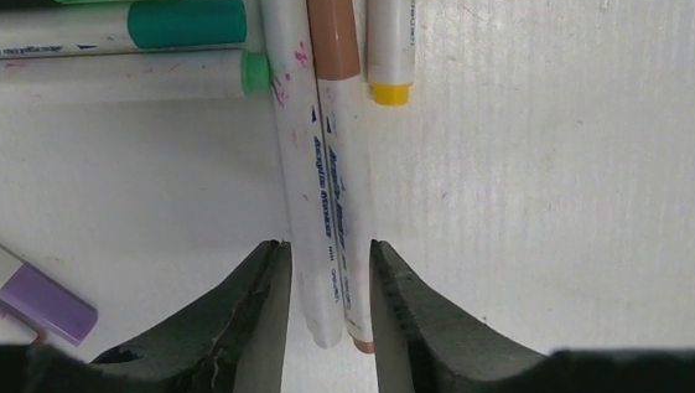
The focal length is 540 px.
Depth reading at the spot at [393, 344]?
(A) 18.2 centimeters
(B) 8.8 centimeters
B
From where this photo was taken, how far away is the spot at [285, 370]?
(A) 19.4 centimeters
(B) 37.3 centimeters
A
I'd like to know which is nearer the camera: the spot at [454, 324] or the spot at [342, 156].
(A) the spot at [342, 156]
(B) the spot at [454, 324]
B
